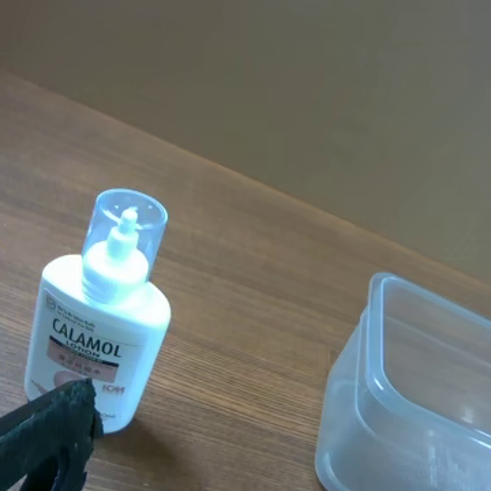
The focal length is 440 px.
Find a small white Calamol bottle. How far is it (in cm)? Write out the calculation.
Position in the image: (102, 311)
Opposite edges: (41, 280), (165, 328)
Size in the image = √((165 - 41)² + (328 - 280)²) = 133 px
Real size ≈ 5.9 cm
Depth = focal length · real size / size in the image = 440 · 5.9 / 133 = 19.5 cm
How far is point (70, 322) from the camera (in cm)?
19.8
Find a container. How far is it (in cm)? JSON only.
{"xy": [434, 373], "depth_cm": 36.7}
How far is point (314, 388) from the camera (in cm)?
34.3
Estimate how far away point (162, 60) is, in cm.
53.8
